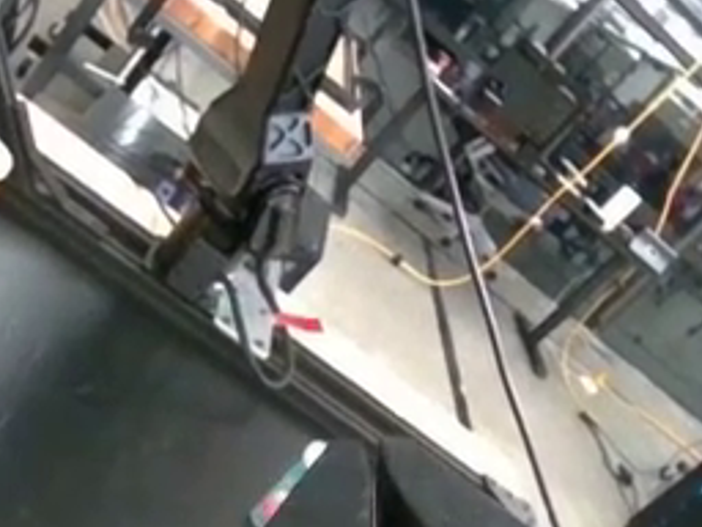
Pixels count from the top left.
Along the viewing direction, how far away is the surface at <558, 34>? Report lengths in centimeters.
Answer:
414.7 cm
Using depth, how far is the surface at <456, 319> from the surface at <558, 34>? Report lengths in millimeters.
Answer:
1359 mm
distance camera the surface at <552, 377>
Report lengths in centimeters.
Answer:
455.2 cm
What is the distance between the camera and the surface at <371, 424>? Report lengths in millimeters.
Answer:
728 mm
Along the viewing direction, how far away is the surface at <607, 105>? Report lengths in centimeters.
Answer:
425.6 cm
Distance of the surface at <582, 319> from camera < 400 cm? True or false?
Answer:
false
